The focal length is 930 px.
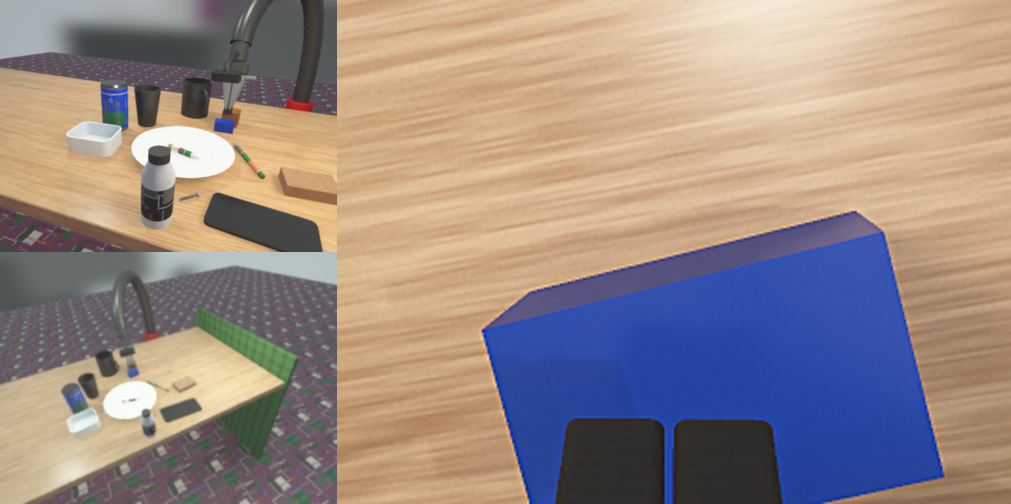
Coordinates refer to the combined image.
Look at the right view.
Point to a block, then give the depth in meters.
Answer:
(727, 354), 0.115 meters

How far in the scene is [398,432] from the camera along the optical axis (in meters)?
0.148

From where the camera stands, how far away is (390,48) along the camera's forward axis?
14.0 centimetres

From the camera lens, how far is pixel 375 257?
5.69 inches

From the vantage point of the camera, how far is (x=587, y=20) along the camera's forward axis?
13.7cm

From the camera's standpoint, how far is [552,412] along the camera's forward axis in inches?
4.62

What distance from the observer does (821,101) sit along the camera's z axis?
0.137m

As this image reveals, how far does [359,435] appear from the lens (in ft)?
0.488
